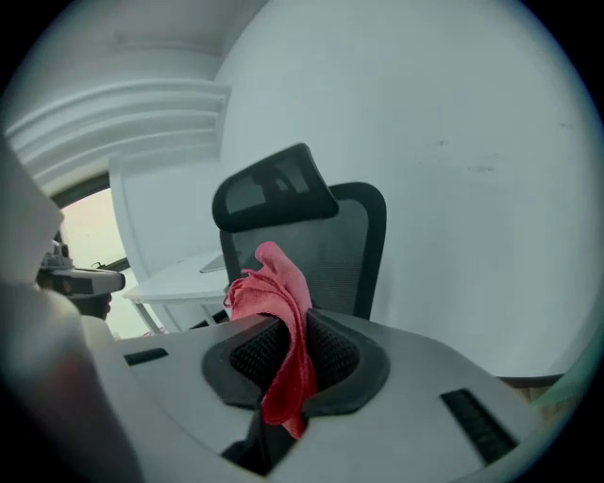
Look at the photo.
- How far is the spot at pixel (x=247, y=258) from where the picture was taken?
- roughly 452 mm
- What distance separates the spot at pixel (x=219, y=329) from the camera?
- roughly 66 mm
- In this picture, how far from the camera is the spot at pixel (x=196, y=230)?
- roughly 1129 mm
- Which is nearer to us in this shot, the spot at pixel (x=208, y=149) or the spot at pixel (x=377, y=129)?
- the spot at pixel (x=377, y=129)
